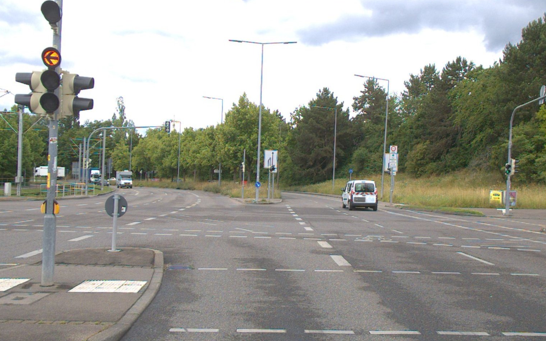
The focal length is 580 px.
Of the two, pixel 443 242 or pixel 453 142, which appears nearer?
pixel 443 242

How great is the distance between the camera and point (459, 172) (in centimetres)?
6649

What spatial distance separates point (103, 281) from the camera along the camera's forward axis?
844cm

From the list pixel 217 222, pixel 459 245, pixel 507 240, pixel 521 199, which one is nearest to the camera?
pixel 459 245

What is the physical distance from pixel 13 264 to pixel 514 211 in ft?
104

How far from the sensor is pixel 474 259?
38.6 feet

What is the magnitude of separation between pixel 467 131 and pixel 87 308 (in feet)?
217

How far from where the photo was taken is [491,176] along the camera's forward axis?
5727cm

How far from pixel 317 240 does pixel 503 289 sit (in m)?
7.28

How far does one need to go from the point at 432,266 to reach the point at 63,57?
7.32 meters

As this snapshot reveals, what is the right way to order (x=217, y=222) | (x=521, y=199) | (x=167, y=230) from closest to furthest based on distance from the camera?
(x=167, y=230), (x=217, y=222), (x=521, y=199)

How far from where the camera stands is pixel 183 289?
26.9ft

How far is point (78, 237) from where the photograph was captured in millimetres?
14936

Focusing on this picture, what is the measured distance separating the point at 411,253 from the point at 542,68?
4606 cm

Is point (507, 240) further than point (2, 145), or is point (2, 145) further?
point (2, 145)

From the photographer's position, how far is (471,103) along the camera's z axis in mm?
62701

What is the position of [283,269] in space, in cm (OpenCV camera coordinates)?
(19, 165, 1011)

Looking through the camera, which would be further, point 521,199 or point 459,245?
point 521,199

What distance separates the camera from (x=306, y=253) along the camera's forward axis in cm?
1248

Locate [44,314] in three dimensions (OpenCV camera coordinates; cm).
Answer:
(-249, 151, 639)

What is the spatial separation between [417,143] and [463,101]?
14.4m

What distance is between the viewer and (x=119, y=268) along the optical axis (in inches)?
386

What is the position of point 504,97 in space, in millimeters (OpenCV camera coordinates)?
(21763, -6555, 54233)
